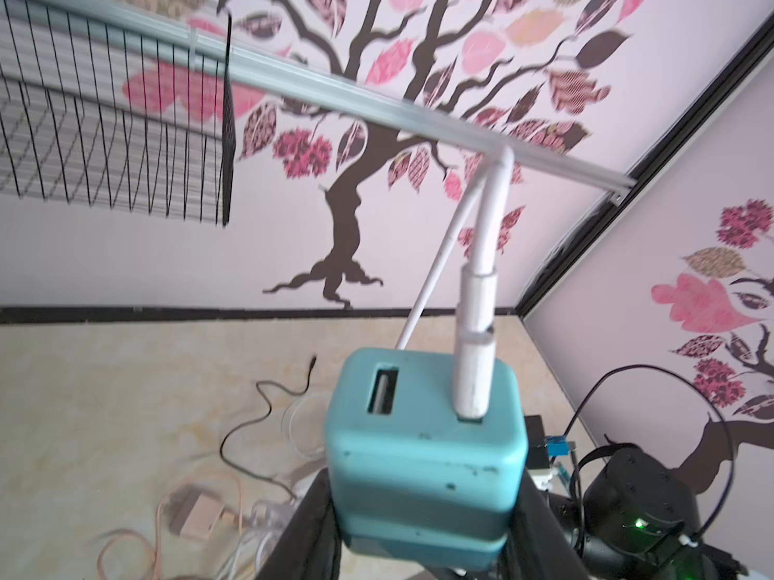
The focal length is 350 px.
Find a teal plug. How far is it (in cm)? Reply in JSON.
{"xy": [424, 470], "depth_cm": 6.6}
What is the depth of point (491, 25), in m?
0.476
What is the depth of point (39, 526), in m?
0.384
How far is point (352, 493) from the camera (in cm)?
7.2
